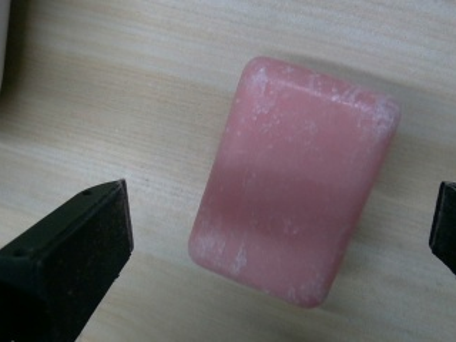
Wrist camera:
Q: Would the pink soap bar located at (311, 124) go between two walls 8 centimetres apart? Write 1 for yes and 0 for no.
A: 1
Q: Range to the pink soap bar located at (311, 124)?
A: roughly 9.6 centimetres
